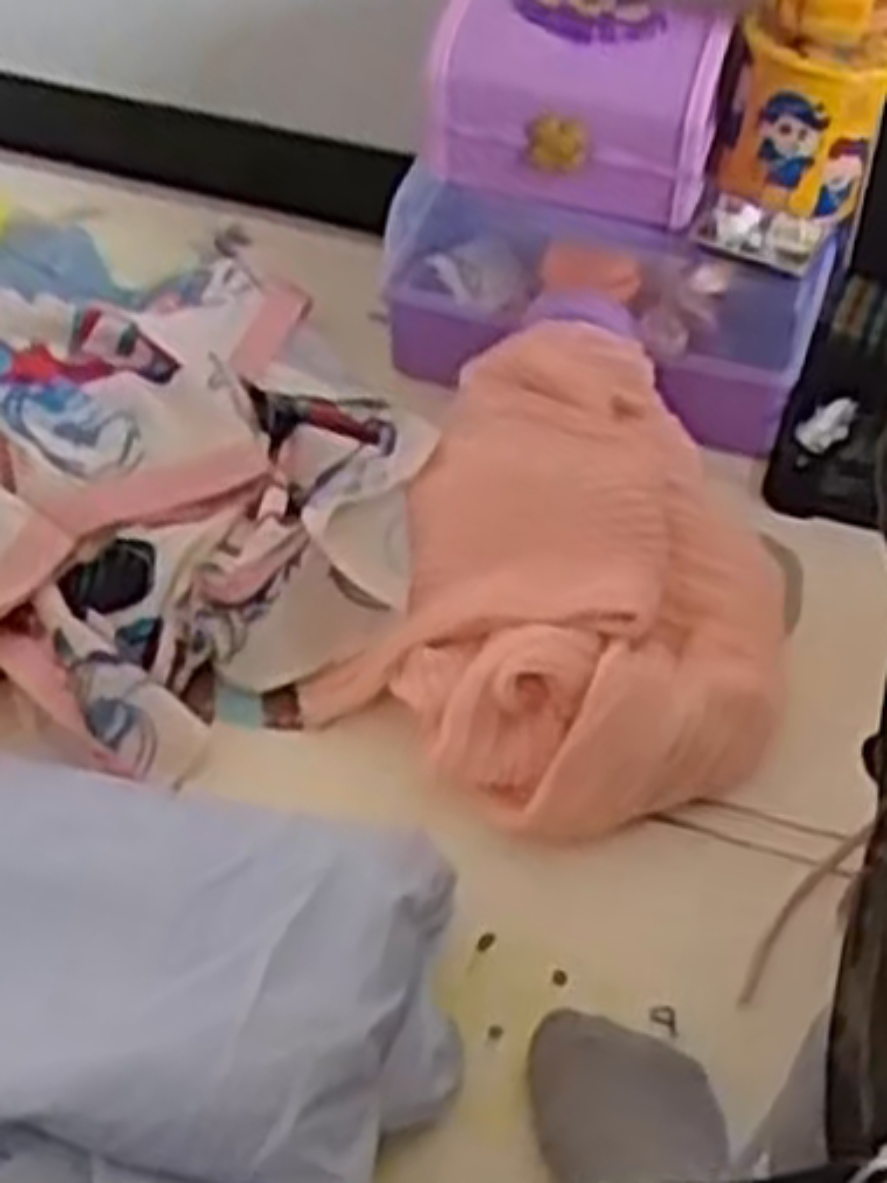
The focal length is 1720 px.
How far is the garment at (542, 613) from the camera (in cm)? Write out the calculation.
Edge pixels: (650, 361), (437, 773)
Real size ≈ 25.4 cm
Size in pixels = √((650 - 437)² + (773 - 361)²) = 464 px
Depth = focal length · real size / size in pixels = 1720 · 25.4 / 464 = 94.2 cm
